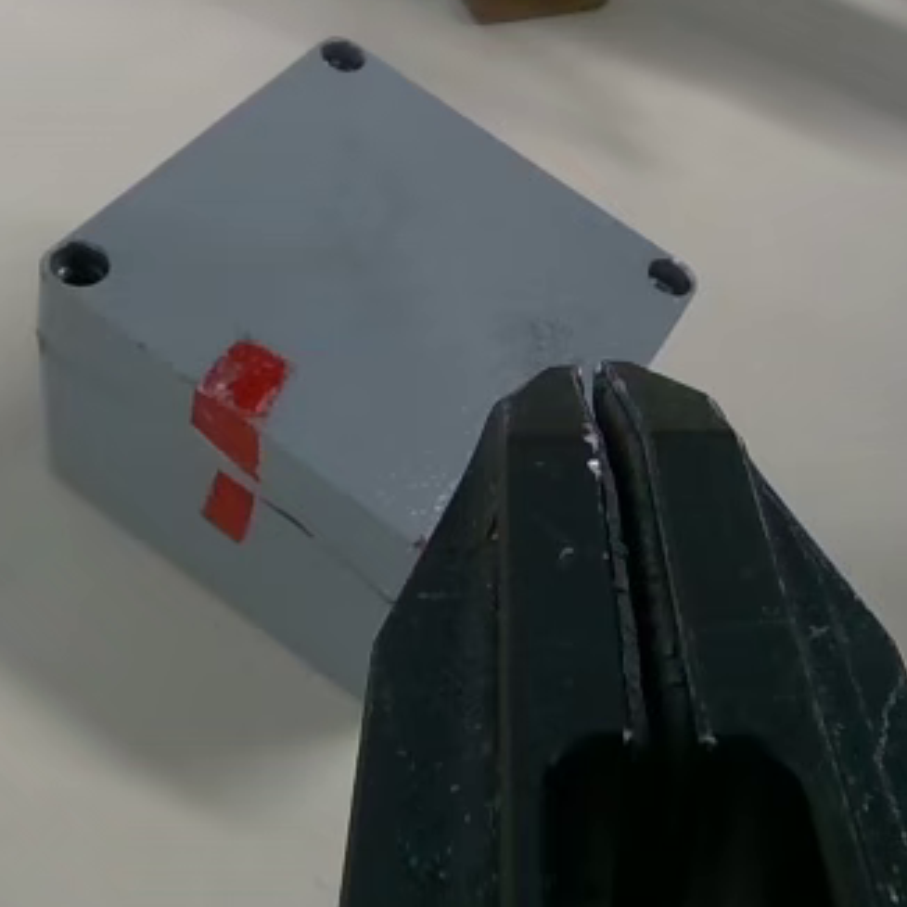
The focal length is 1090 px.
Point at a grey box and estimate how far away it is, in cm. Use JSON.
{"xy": [290, 329], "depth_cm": 15.2}
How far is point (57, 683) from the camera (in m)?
0.160
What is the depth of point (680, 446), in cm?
7.6
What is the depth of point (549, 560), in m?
0.066
